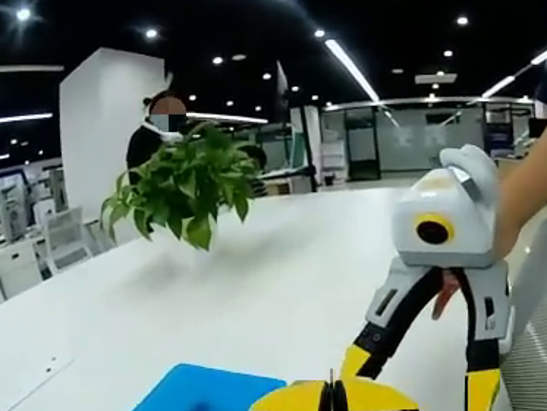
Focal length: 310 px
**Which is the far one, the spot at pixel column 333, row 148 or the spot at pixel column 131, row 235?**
the spot at pixel column 333, row 148

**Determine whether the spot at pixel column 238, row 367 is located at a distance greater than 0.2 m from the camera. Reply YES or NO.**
YES

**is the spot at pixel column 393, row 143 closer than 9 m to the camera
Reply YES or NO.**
YES

